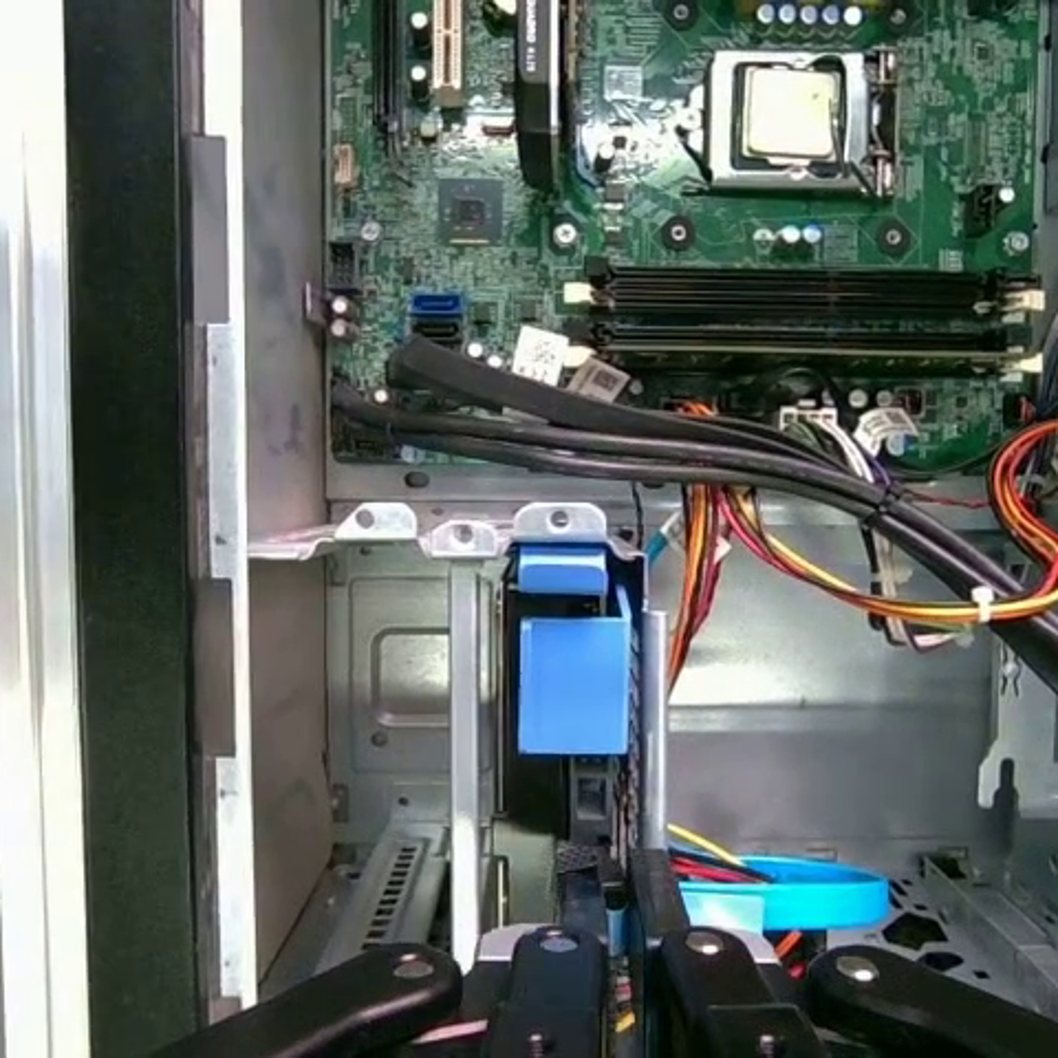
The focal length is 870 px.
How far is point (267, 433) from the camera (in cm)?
24.3
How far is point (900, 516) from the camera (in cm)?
24.2
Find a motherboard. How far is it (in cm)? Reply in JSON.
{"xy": [754, 208], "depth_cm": 29.9}
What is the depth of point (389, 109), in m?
0.291
